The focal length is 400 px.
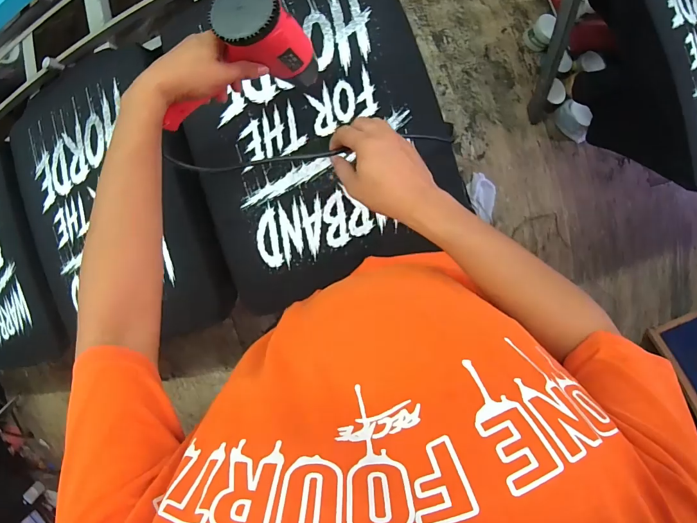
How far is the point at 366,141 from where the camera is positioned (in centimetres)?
39.3

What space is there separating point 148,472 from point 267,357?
14.8 centimetres

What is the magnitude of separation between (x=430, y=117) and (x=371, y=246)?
0.225 meters

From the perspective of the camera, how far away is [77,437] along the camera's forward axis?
211 millimetres

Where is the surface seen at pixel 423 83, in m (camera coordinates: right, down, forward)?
(0.123, -0.275, 0.571)

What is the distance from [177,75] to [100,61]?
468 mm

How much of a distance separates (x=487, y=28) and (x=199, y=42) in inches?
49.25

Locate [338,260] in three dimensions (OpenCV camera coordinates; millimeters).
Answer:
(-17, -2, 638)

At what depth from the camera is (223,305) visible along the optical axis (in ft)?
2.272

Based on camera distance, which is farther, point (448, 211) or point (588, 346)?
point (448, 211)

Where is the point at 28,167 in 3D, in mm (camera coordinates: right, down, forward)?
(-678, -210, 633)

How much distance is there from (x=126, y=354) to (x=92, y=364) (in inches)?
1.15

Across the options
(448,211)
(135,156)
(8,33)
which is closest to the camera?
(135,156)

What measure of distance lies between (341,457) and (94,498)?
0.531ft

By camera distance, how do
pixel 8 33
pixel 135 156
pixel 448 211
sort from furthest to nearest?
pixel 8 33 > pixel 448 211 > pixel 135 156

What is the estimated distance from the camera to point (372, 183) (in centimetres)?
39.3

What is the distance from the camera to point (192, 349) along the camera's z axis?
5.375 ft

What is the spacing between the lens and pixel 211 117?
597mm

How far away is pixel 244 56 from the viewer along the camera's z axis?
367 mm

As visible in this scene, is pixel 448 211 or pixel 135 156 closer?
pixel 135 156

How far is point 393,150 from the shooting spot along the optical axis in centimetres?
39.2

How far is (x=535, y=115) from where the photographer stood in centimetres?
125.9
